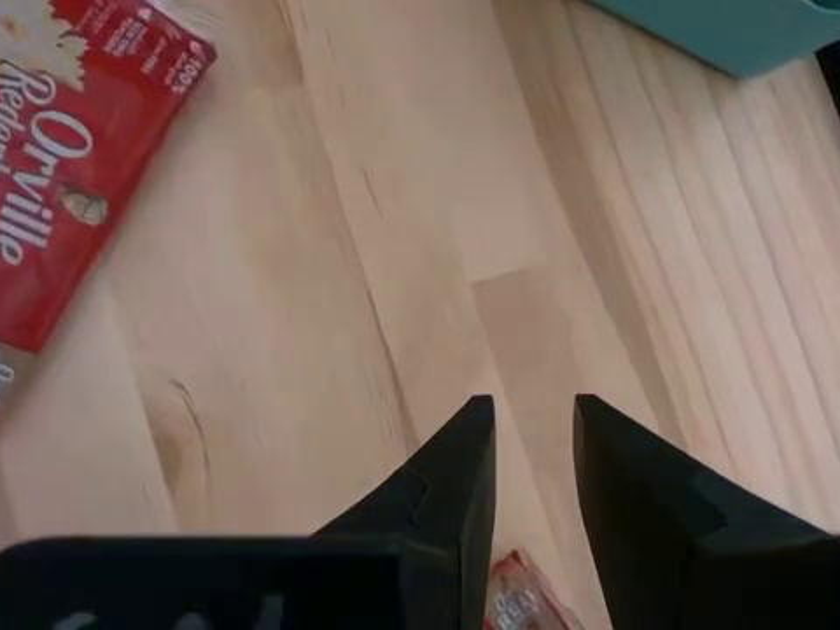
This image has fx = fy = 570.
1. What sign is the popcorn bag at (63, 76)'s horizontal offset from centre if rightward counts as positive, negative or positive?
negative
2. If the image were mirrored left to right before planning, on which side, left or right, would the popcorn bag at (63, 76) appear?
right
